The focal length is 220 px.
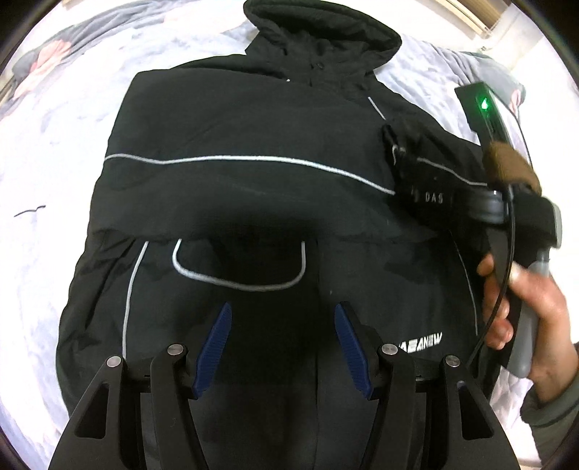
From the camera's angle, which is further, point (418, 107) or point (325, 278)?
point (418, 107)

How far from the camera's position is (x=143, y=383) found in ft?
0.197

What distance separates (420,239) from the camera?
0.656 feet

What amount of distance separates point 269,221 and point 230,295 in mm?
63

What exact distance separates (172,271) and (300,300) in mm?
104

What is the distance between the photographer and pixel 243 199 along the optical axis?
0.522 feet

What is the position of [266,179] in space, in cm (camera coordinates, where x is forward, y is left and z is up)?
(16.9, 1.4, 5.3)

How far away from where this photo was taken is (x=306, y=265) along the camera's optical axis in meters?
0.180

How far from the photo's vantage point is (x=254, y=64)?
0.676 feet

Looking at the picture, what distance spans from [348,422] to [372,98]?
14.90 inches

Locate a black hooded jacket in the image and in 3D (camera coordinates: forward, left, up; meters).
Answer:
(253, 188), at (0.164, 0.024, 0.044)

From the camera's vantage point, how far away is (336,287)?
0.180m

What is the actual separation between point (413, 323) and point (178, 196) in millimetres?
231

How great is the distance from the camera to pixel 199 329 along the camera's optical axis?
8.8 centimetres

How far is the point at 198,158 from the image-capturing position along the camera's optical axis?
0.165m

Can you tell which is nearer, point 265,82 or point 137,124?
point 137,124

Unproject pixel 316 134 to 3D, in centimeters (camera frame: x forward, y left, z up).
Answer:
(18.7, -2.9, 10.4)

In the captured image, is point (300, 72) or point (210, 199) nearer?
point (210, 199)
